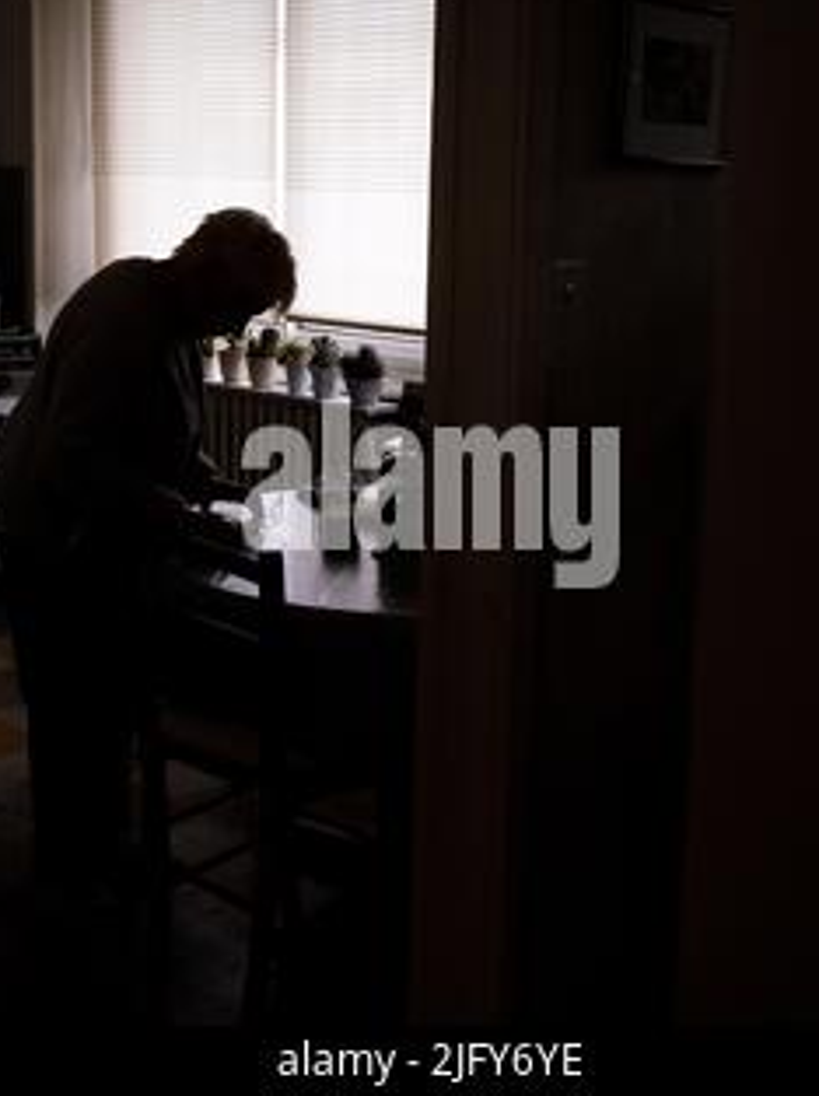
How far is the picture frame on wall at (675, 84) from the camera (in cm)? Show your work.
Opposite edges: (677, 7), (669, 164)
Real size ≈ 23.7 cm
Apparent size = sqrt((677 - 669)^2 + (164 - 7)^2) = 157 px
Focal length ≈ 1460 px
Depth = focal length * real size / apparent size = 1460 * 23.7 / 157 = 220.4 cm
